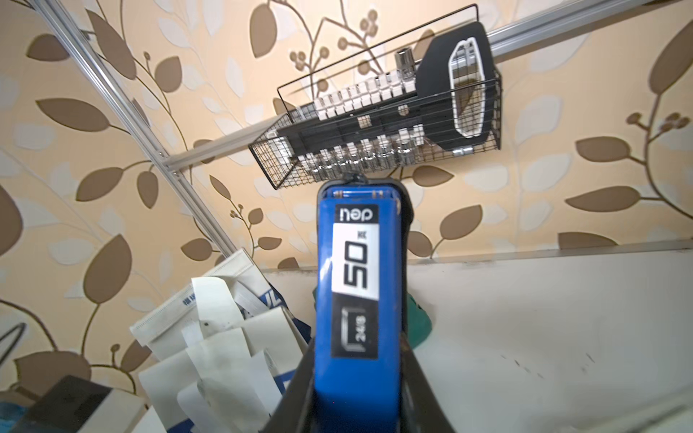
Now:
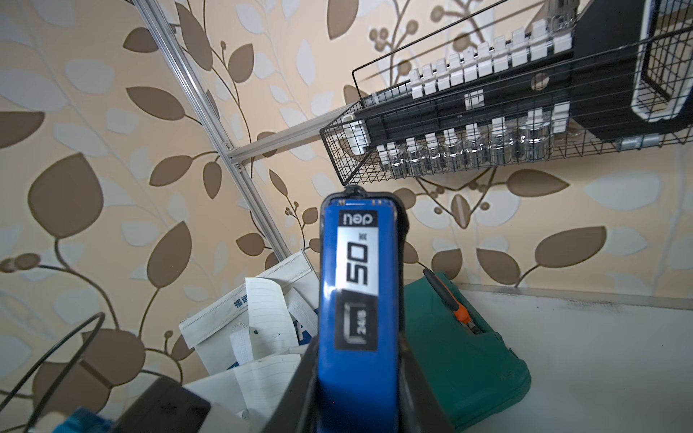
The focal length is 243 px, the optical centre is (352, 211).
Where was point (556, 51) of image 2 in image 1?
[407, 91]
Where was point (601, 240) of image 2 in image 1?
[480, 215]
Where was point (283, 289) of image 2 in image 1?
[228, 283]
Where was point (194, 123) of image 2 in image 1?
[120, 133]
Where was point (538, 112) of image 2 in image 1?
[405, 131]
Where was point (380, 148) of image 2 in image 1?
[301, 158]
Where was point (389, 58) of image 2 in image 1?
[309, 78]
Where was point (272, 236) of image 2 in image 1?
[220, 240]
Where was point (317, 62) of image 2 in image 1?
[246, 77]
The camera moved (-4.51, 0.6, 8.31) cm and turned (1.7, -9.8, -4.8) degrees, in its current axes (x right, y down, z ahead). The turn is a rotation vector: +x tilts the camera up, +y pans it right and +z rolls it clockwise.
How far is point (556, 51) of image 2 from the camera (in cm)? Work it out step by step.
Same point in image 1: (407, 91)
Lens distortion: small, but non-square pixels can throw off triangulation
Estimated depth ≈ 21.4 cm
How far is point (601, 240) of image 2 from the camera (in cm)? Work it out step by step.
Same point in image 1: (480, 215)
Lens distortion: small
Corrected for the turn = (480, 215) rotated by (-1.7, 9.8, 4.8) degrees = (538, 237)
Disparity in x = 538 − 601 = -63 px
Pixels from centre = 538 − 352 = 186 px
Depth = (focal length × move right − pixels from centre × move ahead) ÷ disparity = (243 × (-4.51) − 186 × 8.31) ÷ (-63) = (-1095.93 − 1545.66) ÷ (-63) = -2641.59 ÷ (-63) = 41.9 cm
